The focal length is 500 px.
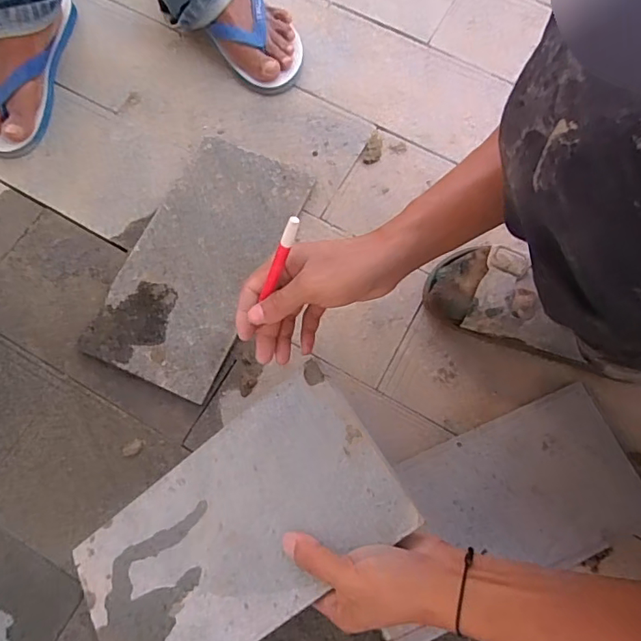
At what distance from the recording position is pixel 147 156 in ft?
2.036

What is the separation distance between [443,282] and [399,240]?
0.184 metres

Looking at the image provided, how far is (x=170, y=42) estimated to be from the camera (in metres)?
0.666

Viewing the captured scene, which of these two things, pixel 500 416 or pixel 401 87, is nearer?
pixel 500 416

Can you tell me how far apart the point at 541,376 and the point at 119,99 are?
0.628 meters

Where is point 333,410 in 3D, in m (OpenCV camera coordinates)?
(0.010, 0.072, 0.396)

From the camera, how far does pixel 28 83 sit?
0.598 meters

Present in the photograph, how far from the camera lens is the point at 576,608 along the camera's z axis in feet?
0.976

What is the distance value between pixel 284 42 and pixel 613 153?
0.583 m

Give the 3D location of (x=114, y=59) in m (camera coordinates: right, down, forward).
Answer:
(-0.275, -0.348, 0.652)

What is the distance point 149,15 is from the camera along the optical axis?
685 mm

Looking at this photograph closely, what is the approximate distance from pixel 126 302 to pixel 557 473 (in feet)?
1.599

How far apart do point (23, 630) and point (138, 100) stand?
61.1 cm

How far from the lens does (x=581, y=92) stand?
0.546ft

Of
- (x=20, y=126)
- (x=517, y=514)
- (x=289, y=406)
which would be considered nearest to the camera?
(x=289, y=406)

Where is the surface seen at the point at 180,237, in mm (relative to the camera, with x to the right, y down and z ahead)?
(-163, -96, 572)

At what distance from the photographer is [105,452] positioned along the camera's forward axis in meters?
0.511

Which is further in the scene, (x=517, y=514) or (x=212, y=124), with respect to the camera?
(x=212, y=124)

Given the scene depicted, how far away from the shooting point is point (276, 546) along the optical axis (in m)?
0.388

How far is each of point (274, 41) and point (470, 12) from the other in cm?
29.7

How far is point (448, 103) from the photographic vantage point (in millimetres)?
654

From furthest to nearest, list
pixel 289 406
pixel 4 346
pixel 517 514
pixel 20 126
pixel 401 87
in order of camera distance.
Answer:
1. pixel 401 87
2. pixel 20 126
3. pixel 4 346
4. pixel 517 514
5. pixel 289 406

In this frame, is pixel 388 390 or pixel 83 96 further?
pixel 83 96
